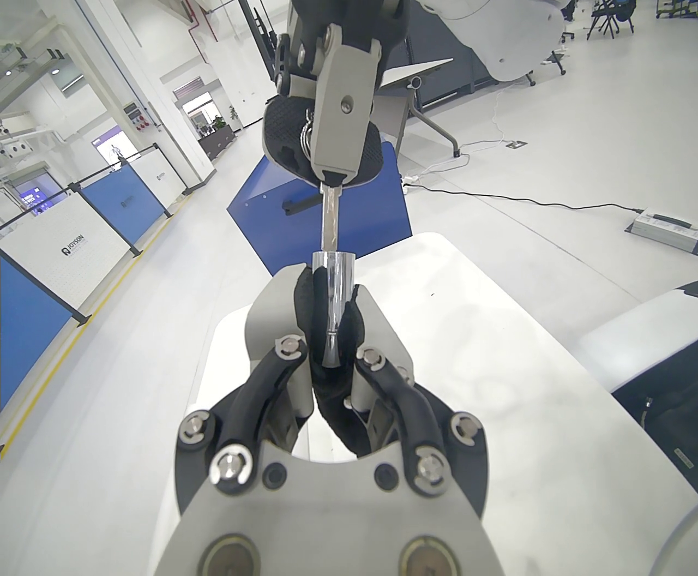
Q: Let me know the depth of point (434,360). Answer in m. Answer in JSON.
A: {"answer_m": 0.39}
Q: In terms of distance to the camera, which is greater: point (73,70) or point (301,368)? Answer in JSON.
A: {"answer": "point (73,70)"}
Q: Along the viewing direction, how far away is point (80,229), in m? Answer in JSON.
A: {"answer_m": 3.08}
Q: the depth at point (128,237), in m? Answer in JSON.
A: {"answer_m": 3.85}
